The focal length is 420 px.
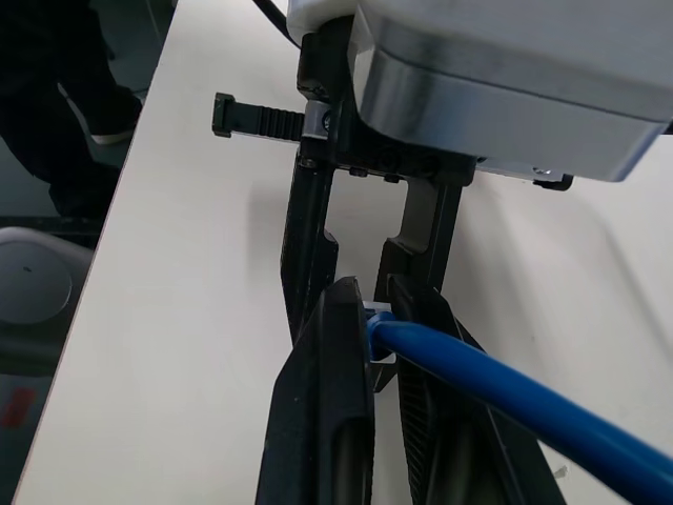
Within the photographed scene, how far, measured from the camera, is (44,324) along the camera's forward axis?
28.8cm

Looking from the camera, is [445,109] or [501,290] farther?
[501,290]

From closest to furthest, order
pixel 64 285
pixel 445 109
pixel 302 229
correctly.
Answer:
1. pixel 445 109
2. pixel 302 229
3. pixel 64 285

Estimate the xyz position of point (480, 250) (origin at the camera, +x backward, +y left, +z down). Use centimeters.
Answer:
(-20.4, -7.3, 0.0)

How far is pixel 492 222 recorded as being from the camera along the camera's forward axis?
21.2 cm

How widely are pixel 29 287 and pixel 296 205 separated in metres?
0.28

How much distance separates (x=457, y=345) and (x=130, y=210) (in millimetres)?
165

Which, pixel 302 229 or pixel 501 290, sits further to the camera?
pixel 501 290

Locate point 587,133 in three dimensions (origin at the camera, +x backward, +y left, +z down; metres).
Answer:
(-0.064, -0.040, -0.018)

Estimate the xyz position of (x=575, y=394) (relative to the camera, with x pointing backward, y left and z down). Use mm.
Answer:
(-176, -104, 61)

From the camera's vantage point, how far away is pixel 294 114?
116 millimetres

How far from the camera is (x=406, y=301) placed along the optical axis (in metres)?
0.08

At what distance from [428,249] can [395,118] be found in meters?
0.06

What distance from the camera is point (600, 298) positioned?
19.5 centimetres

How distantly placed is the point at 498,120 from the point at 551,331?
157 millimetres

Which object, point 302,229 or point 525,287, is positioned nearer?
point 302,229

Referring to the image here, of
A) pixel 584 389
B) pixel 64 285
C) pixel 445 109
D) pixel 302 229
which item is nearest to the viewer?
pixel 445 109

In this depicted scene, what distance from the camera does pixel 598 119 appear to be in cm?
6.3

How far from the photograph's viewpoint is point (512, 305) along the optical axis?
19.3 cm

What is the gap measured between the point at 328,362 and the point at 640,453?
41 mm

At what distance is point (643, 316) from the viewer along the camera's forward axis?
19.1 centimetres

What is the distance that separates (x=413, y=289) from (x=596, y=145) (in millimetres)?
41

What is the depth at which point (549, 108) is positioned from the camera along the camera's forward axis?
61 millimetres
